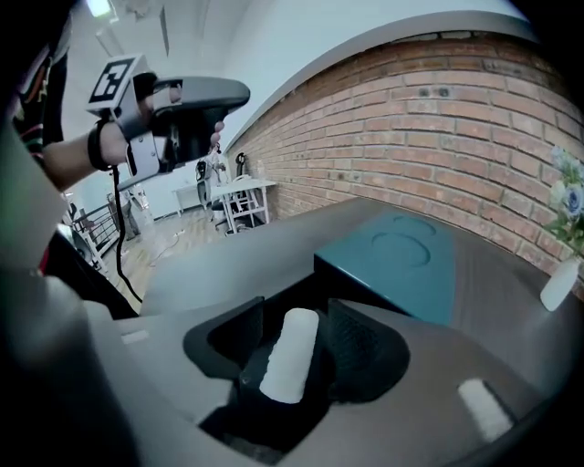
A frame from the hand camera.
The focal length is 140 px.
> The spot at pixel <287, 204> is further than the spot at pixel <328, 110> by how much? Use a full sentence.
The spot at pixel <287, 204> sits deeper in the scene than the spot at pixel <328, 110>, by 0.687 meters.
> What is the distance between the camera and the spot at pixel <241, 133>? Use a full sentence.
Along the camera's viewing axis, the spot at pixel <241, 133> is 1.663 meters out.
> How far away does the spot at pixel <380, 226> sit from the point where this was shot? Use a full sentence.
The spot at pixel <380, 226> lies at roughly 0.207 meters from the camera.
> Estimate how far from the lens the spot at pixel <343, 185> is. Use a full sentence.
Looking through the camera, the spot at pixel <343, 185> is about 0.683 meters away.
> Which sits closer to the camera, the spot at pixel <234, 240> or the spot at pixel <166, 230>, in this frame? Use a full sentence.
Of the two, the spot at pixel <234, 240> and the spot at pixel <166, 230>, the one nearest the camera is the spot at pixel <234, 240>.
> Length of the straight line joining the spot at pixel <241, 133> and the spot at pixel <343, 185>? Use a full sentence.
The estimated distance from the spot at pixel <343, 185> to the spot at pixel <241, 133> is 1.837 meters.
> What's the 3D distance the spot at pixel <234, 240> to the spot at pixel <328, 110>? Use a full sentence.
The Euclidean distance from the spot at pixel <234, 240> to the spot at pixel <328, 110> measures 0.775 meters.
